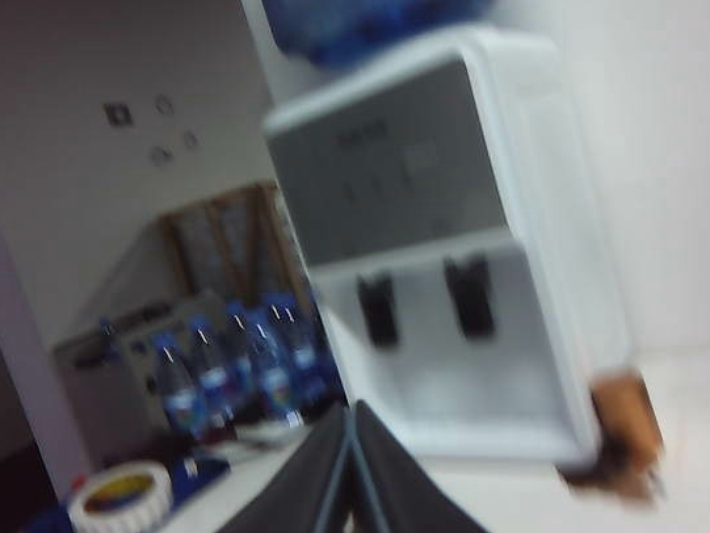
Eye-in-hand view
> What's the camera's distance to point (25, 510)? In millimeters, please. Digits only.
2758
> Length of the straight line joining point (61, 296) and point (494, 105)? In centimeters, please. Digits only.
248.3
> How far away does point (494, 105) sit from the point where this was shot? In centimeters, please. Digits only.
49.8
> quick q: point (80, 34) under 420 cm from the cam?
yep
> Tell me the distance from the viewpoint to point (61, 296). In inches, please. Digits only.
100.2
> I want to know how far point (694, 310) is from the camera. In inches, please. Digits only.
27.7
